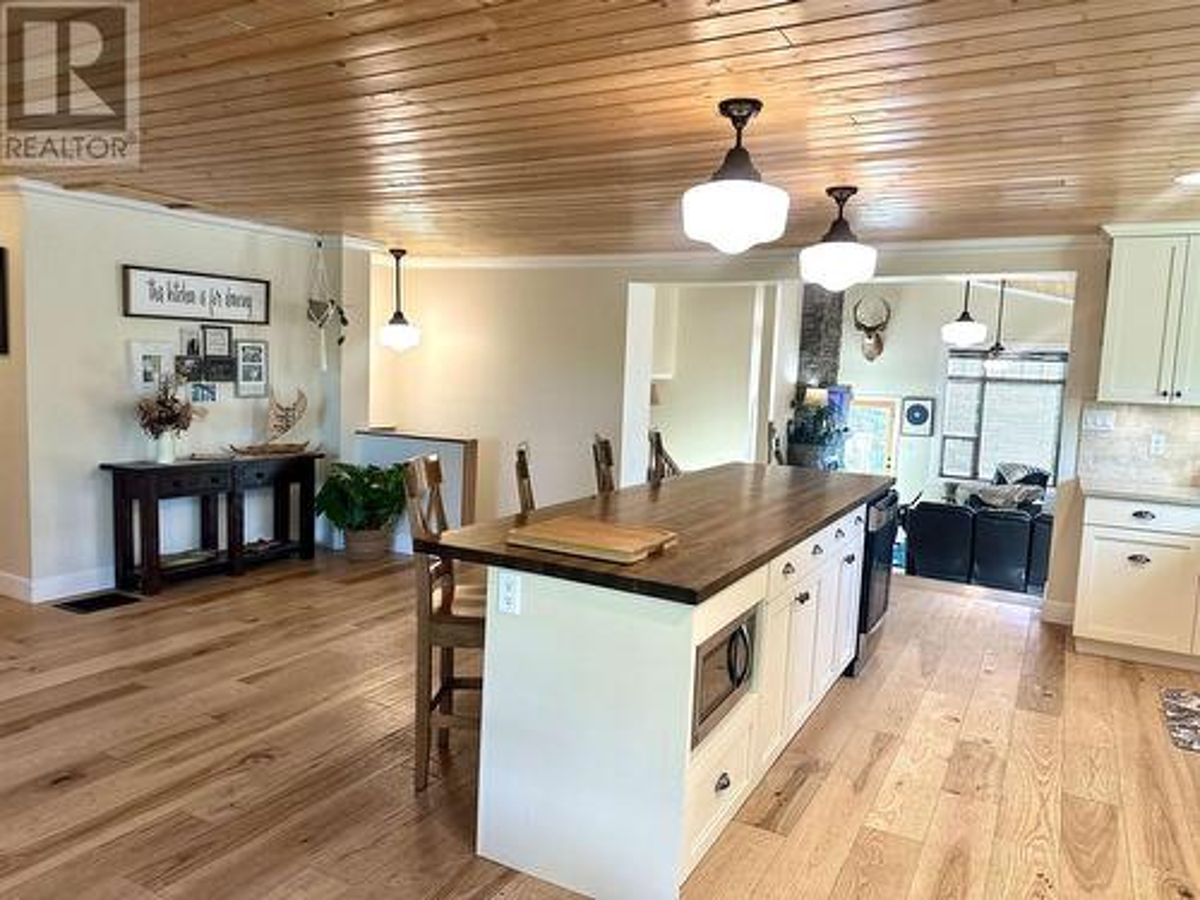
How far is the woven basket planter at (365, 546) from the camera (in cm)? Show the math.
Edge pixels: (344, 543), (392, 543)
True size ≈ 34.5 cm
Size in the image = 392 - 344 = 48 px
Focal length ≈ 820 px
Distance from the camera = focal length * true size / size in the image = 820 * 34.5 / 48 = 589.4 cm
